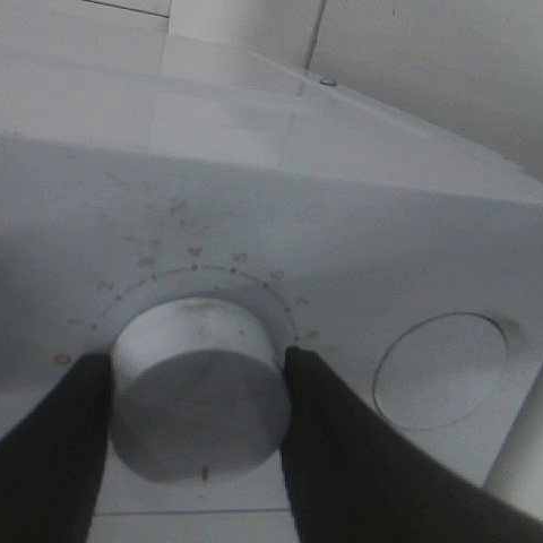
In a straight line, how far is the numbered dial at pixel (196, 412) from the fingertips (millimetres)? 13 millimetres.
